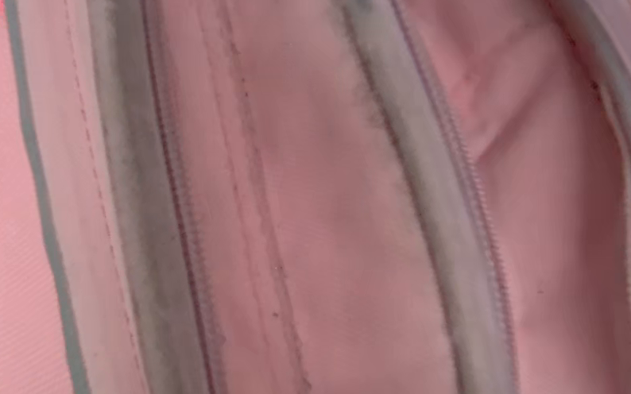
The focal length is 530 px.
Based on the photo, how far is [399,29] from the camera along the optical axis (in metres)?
0.10

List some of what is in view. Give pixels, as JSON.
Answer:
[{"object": "bag", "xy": [408, 282]}]

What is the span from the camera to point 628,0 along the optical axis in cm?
11.9

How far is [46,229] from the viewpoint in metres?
0.13

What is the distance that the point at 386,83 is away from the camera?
97mm

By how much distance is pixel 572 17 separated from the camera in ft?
0.41

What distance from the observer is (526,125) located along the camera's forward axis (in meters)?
0.13

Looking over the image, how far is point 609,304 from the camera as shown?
0.13 m
